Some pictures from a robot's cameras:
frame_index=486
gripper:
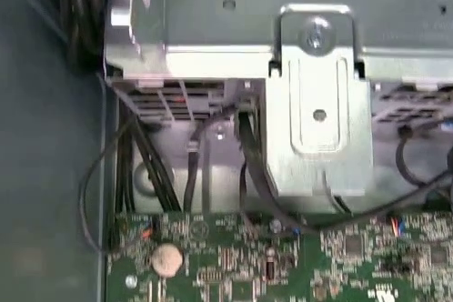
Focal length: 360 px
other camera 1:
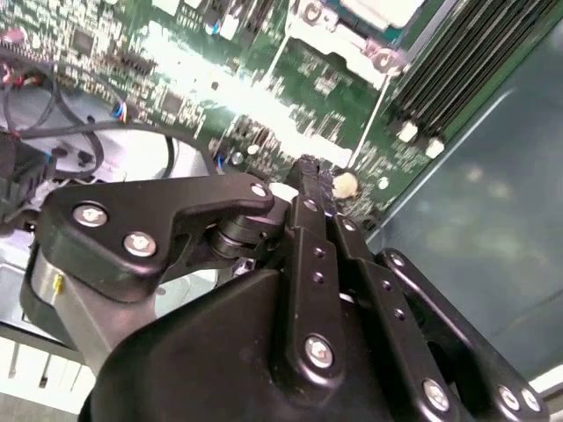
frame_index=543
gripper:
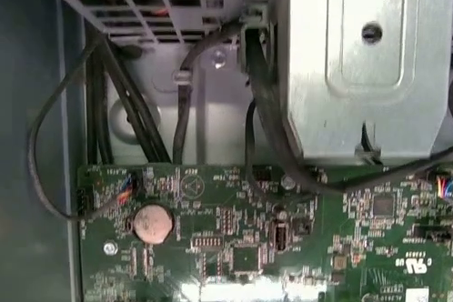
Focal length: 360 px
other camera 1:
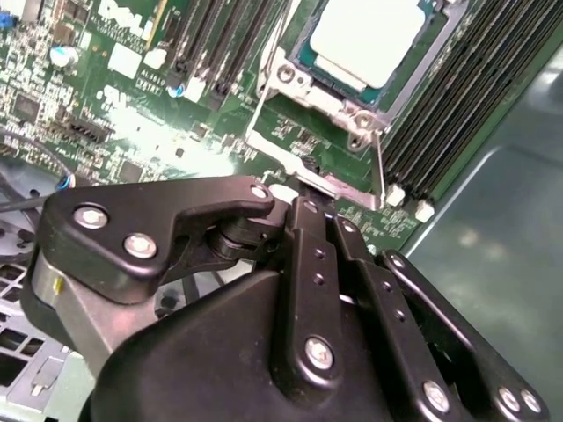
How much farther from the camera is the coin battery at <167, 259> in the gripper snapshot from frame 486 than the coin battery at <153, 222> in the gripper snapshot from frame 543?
4.5 centimeters
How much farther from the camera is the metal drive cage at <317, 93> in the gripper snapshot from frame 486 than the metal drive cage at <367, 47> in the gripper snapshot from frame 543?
5.9 centimeters
